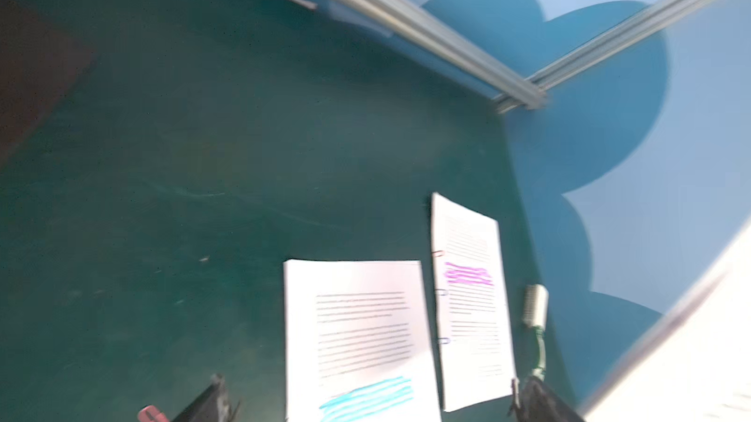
1. Compared with the jaws, is the red clip near x=152, y=419 on the left or the right? Return JSON.
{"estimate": "left"}
2. Please estimate how far the red clip near x=152, y=419 lies ahead of the gripper tips along its pointing axis. Report lengths in cm. Return JSON.
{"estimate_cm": 7.6}
